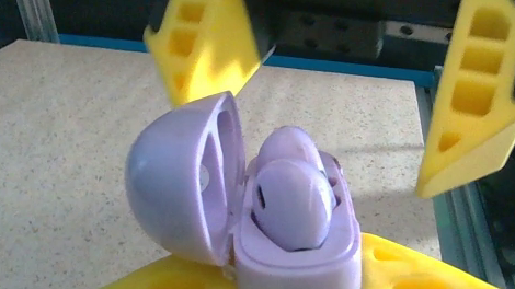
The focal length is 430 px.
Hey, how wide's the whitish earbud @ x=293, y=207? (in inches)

about 0.5 inches

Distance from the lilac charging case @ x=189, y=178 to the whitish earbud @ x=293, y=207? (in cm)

about 1.6 centimeters

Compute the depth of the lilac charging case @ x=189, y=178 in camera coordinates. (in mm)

about 58 millimeters

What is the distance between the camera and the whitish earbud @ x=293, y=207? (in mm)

about 64 millimeters

